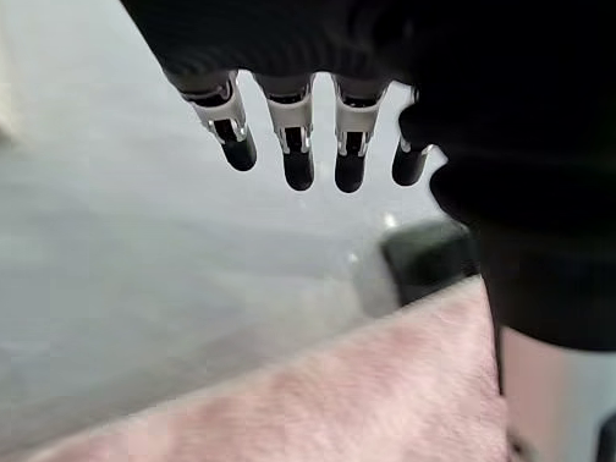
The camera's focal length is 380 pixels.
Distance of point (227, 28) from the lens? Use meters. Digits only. 0.078
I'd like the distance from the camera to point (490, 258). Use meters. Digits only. 0.062
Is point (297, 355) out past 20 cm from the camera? Yes.
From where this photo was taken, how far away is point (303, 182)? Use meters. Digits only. 0.193
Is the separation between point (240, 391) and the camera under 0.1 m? No.
